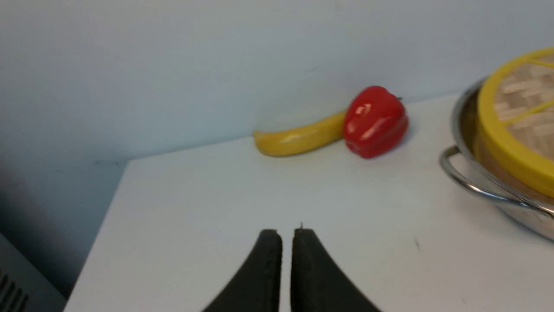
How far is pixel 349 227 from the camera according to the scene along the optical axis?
441mm

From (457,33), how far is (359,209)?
28.6 centimetres

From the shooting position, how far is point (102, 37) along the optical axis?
519mm

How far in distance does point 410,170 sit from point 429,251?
0.403 ft

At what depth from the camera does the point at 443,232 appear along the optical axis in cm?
41.0

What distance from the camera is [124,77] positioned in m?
0.557

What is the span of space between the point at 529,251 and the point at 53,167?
681mm

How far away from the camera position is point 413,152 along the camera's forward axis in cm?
51.5

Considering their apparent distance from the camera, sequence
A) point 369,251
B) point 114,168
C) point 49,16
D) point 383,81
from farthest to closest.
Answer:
point 114,168 > point 383,81 > point 49,16 > point 369,251

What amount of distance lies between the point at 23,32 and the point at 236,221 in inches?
14.53

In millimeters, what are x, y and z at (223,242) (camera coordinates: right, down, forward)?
(-66, 96, 462)

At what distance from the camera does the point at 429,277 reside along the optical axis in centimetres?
37.2

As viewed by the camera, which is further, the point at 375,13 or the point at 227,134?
the point at 227,134

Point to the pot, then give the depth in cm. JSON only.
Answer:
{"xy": [519, 212], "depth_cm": 35.4}

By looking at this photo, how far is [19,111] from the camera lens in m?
0.584

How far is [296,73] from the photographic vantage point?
1.856 ft

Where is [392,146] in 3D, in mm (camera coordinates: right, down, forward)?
(151, -19, 519)

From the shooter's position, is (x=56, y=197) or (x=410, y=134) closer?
(x=410, y=134)
